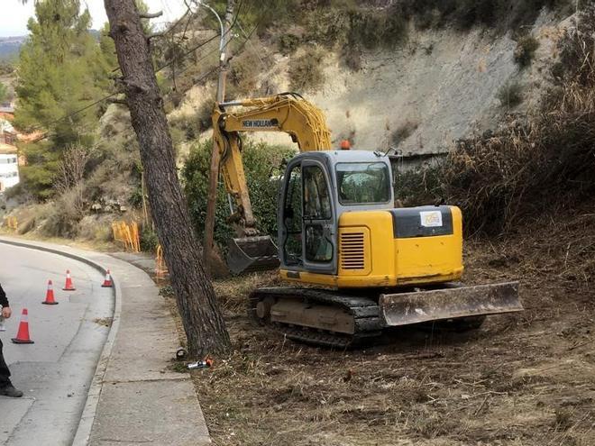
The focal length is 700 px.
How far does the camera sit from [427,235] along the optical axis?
27.2ft

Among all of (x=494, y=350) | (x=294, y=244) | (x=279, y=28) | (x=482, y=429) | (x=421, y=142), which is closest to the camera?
(x=482, y=429)

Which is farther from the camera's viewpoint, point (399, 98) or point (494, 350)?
point (399, 98)

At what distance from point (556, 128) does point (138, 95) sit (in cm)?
861

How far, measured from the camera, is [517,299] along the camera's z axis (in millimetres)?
8559

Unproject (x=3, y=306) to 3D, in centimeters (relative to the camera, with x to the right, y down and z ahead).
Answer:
(-298, 85, 692)

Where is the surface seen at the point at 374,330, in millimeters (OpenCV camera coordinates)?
(875, 1220, 7974)

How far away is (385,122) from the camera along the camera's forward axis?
2693 cm

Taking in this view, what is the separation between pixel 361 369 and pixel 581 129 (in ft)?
25.3

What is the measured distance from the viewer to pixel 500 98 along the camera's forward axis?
2067 centimetres

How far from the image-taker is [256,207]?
57.3ft

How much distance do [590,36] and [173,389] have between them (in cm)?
1277

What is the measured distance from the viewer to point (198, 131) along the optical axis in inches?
1386

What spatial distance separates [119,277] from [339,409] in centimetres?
1379

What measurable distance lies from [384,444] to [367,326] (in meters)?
2.99

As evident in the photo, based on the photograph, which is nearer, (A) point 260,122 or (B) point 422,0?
(A) point 260,122

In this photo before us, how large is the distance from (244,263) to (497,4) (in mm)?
19102

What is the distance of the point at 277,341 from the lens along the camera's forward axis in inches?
359

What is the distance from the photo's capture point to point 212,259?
14.5 metres

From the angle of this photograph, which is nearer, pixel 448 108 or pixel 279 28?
pixel 448 108

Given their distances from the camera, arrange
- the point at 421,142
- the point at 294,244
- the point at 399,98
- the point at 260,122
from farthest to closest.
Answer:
the point at 399,98, the point at 421,142, the point at 260,122, the point at 294,244

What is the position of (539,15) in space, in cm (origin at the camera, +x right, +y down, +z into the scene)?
(809, -694, 2370)

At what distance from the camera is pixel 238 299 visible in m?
12.1
